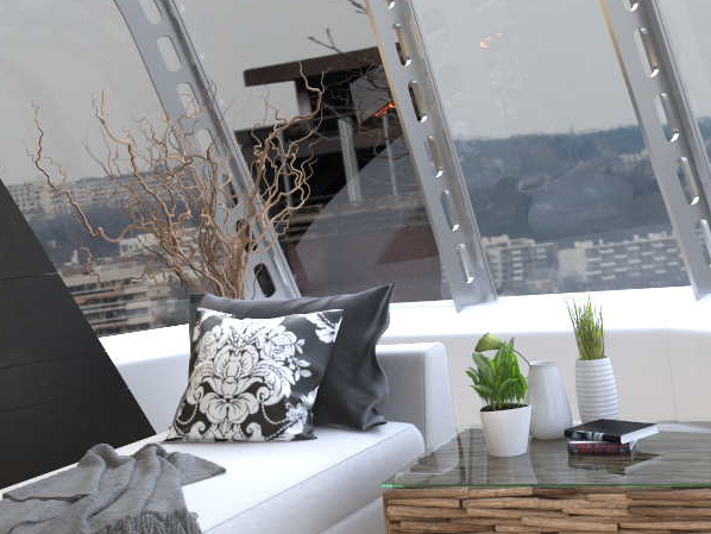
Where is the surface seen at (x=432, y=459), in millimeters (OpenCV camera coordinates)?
(246, 625, 3489)

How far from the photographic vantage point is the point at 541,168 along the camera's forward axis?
17.3 feet

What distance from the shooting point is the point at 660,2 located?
4.58 m

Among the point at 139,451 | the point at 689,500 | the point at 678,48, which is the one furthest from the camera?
the point at 678,48

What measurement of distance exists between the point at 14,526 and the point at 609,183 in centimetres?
325

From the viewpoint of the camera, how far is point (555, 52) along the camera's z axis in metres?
4.98

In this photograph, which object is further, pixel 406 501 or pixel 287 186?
pixel 287 186

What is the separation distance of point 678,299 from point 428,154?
1485mm

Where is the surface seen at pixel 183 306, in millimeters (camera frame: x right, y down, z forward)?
(-1020, 233, 6214)

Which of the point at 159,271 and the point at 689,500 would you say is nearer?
the point at 689,500

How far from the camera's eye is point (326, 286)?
6375mm

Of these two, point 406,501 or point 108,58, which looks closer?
point 406,501

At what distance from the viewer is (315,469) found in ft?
11.6

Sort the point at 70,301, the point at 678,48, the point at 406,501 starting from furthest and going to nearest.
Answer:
the point at 70,301 > the point at 678,48 > the point at 406,501

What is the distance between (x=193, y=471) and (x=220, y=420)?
1.65 feet

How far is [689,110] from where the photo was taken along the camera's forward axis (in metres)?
4.71

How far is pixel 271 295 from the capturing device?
6.53 m

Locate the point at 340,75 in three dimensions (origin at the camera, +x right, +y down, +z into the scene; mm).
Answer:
(-81, -1041, 5706)

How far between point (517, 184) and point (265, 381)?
200 cm

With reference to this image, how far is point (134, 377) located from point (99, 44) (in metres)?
1.94

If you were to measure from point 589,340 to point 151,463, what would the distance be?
151 centimetres

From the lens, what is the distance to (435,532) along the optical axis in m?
3.17

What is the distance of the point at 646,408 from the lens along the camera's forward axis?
4.70 meters
